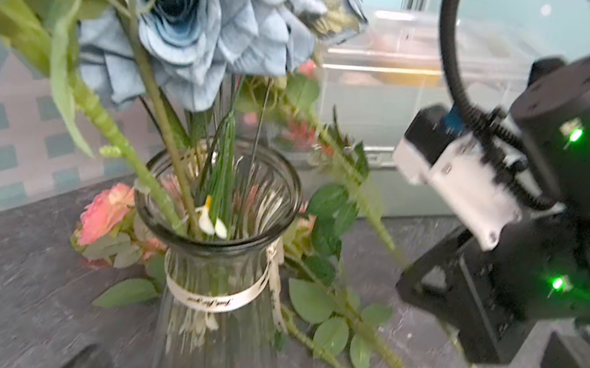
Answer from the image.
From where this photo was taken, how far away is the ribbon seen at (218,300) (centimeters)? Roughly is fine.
28 cm.

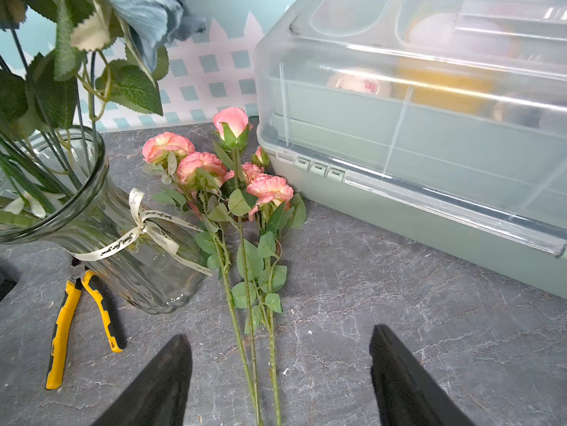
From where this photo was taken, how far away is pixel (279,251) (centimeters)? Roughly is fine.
37 cm.

